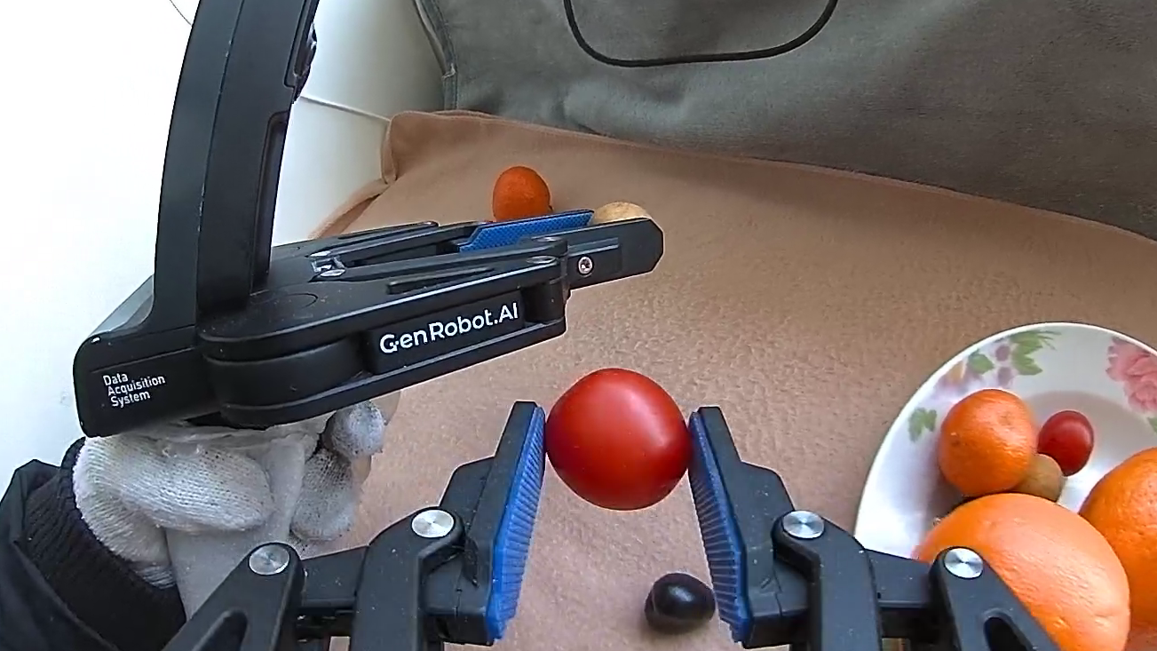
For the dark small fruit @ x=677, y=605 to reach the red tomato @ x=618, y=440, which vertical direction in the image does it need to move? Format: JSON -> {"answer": "up"}
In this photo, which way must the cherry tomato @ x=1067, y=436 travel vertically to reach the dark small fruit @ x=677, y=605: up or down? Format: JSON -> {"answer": "down"}
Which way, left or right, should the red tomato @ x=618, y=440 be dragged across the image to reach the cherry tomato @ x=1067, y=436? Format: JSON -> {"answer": "right"}
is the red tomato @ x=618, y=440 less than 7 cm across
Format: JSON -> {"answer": true}
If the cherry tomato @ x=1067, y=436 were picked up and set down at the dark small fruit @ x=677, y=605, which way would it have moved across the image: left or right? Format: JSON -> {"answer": "left"}
